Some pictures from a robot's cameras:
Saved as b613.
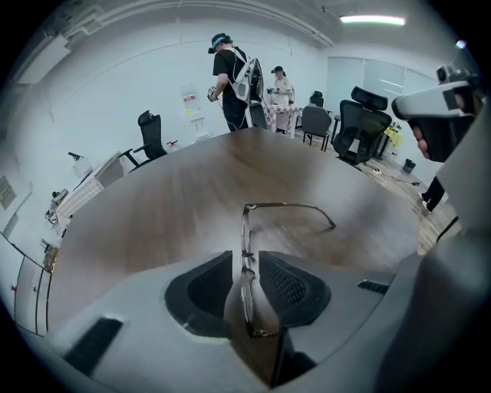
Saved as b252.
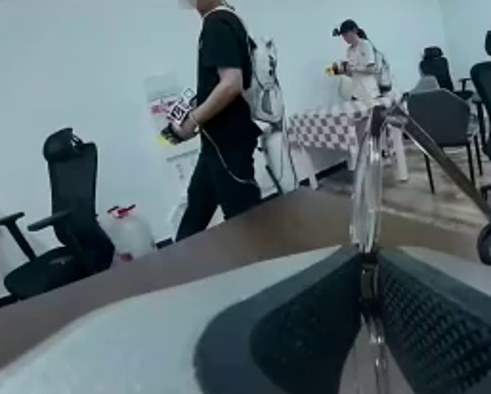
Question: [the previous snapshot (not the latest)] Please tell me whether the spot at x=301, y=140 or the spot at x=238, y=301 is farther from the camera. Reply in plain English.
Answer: The spot at x=301, y=140 is deeper.

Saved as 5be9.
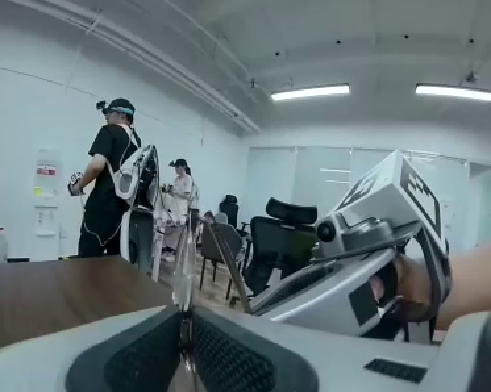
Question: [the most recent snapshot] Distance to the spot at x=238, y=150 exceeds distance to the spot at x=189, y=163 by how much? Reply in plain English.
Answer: My estimate is 1434mm.

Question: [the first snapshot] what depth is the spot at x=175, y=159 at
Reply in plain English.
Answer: About 420mm.

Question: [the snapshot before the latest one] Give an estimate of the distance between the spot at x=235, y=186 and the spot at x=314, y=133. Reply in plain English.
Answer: Around 1193mm.

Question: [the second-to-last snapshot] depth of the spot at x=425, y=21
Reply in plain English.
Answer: Roughly 3113mm.

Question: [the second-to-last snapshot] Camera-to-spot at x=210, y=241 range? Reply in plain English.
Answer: The depth is 678mm.

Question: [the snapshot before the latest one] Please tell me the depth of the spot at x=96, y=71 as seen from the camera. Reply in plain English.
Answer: Depth: 2053mm.

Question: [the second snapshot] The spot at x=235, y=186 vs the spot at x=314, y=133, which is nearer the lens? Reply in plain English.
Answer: the spot at x=235, y=186

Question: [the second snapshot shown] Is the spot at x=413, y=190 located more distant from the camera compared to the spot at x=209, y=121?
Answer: yes

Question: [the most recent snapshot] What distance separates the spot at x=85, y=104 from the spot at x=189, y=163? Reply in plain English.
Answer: Roughly 1949mm.

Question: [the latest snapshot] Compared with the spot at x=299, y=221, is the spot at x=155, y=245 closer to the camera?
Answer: no

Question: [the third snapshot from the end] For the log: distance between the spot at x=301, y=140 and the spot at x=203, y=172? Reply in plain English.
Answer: ~2614mm

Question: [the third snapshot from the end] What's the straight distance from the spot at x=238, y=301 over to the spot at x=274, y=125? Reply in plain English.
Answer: roughly 2041mm

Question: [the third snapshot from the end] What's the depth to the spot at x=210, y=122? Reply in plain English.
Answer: The depth is 1857mm.

